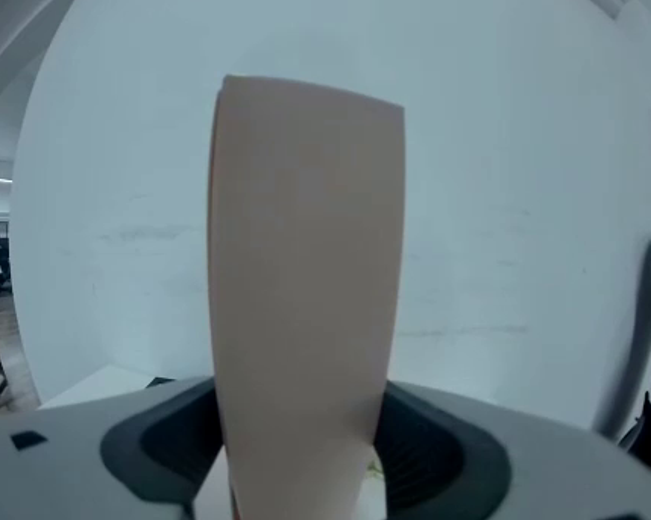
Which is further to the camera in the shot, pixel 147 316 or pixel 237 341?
pixel 147 316

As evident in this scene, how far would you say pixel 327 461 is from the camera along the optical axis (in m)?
0.086

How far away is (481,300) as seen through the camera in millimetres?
349

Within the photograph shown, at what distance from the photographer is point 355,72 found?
1.037 feet

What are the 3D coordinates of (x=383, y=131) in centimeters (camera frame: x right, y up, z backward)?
(2.1, 4.5, -7.4)

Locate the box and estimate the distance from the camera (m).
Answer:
[307, 334], 0.075 m

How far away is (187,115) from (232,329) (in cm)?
43.0

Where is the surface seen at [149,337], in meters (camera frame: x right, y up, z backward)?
(-0.340, -0.152, -0.356)

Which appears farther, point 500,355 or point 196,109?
point 500,355

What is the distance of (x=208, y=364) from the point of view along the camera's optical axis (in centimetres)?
35.9

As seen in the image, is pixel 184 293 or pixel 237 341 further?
pixel 184 293

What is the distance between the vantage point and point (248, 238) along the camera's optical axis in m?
0.064

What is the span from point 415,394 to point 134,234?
476 millimetres

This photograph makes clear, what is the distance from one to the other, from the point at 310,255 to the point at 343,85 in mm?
374

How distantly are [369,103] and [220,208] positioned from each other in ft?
0.203

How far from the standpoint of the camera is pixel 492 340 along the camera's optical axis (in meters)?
0.355

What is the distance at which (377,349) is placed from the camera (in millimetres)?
85

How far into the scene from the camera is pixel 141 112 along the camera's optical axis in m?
0.317
